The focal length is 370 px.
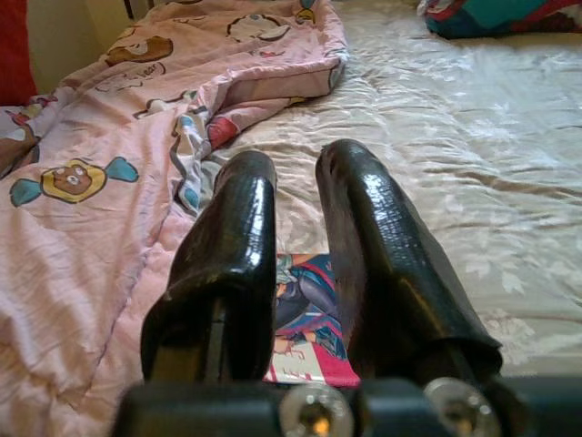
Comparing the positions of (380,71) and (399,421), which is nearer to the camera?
(399,421)

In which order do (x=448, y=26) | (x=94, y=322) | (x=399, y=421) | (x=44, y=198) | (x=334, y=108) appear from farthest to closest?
(x=448, y=26), (x=334, y=108), (x=44, y=198), (x=94, y=322), (x=399, y=421)

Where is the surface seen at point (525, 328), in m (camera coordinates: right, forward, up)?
(0.245, 0.370, -0.116)

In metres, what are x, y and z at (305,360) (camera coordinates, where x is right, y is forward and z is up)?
(0.017, 0.336, -0.134)

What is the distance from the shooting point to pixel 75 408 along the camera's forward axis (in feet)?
1.007

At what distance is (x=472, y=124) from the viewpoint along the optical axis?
2.263ft

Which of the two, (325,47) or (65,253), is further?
(325,47)

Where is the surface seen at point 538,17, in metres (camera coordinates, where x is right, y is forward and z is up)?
(0.705, 1.005, 0.551)

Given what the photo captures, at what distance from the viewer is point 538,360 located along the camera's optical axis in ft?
1.134

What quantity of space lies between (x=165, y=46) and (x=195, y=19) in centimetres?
23.4

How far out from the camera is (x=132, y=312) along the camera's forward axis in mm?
357

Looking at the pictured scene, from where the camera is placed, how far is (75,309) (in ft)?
1.162

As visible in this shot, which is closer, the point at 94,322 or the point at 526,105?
the point at 94,322

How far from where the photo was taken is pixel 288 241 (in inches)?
18.15

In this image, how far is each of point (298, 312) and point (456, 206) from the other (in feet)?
0.957

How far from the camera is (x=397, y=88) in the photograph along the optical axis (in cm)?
81.1

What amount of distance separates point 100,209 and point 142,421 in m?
0.444

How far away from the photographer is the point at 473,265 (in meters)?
0.431

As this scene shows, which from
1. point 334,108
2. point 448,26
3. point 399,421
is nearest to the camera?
point 399,421

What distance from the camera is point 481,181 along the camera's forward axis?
0.556m

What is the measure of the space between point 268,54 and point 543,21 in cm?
79.3

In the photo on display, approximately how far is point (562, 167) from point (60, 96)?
935 mm

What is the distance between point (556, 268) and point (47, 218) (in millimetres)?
600
